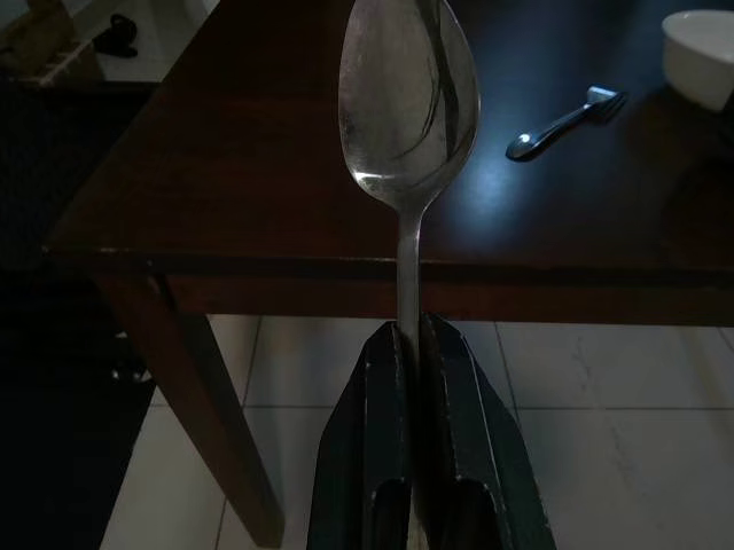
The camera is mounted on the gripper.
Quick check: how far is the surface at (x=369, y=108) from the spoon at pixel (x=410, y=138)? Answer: 14 millimeters
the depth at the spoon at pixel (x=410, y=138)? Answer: 125 millimeters
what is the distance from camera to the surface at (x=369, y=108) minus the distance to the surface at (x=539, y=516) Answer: 65 millimeters
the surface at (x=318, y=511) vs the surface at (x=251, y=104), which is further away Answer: the surface at (x=251, y=104)
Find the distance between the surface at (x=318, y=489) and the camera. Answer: 68 millimeters
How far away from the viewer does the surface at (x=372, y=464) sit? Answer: 67 millimeters
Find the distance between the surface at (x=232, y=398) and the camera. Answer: 470 millimeters
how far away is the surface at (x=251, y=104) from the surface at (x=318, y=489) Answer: 396 millimeters
